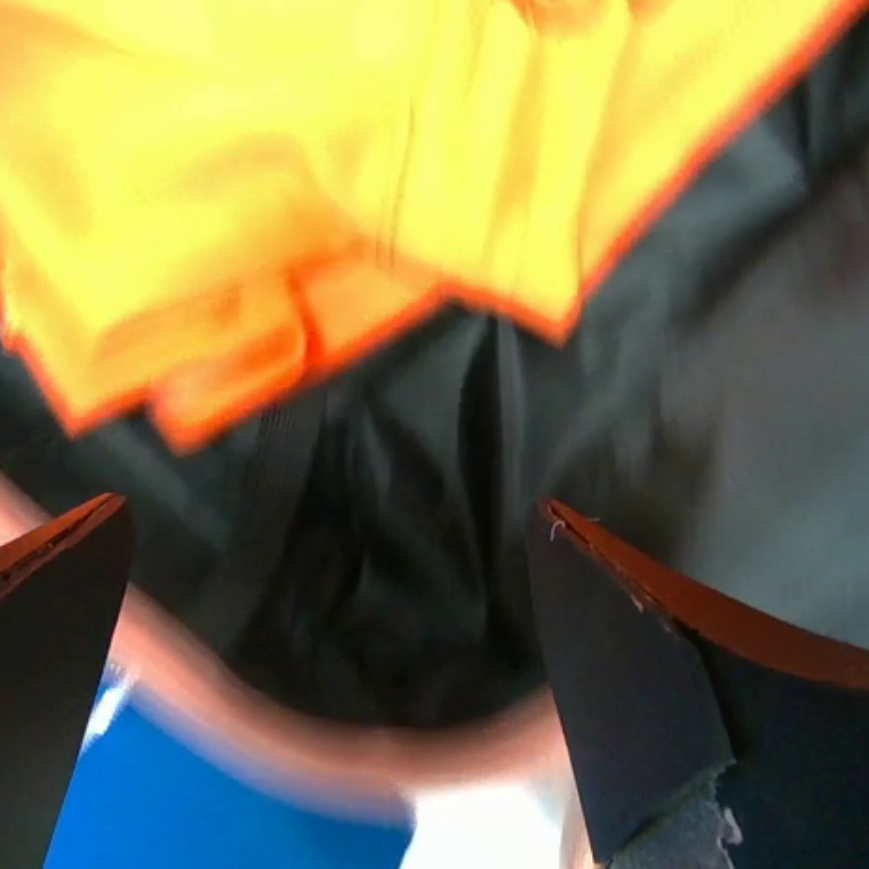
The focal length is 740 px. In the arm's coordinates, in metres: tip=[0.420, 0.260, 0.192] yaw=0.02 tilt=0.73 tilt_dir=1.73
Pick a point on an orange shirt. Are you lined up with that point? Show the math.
Orange shirt: at (230, 175)
Going straight down, the gripper lands at: (385, 418)
Gap right in the image ~ -0.048 m
Gap up in the image ~ 0.082 m
Image right, in the arm's axes = (cos(yaw), sin(yaw)) = (cos(0.02), sin(0.02)) = (1.000, 0.020)
Image up, in the arm's axes = (-sin(yaw), cos(yaw)) = (-0.020, 1.000)
Move = gap right * image right + gap up * image up = -0.048 * (1.000, 0.020) + 0.082 * (-0.020, 1.000) = (-0.050, 0.081) m
Target = tip + move = (0.420, 0.260) + (-0.050, 0.081) = (0.370, 0.341) m
Length of the move = sqrt((-0.050)**2 + 0.081**2) = 0.095 m
Lined up (within 0.02 m)? 0.095 >= 0.02, so no
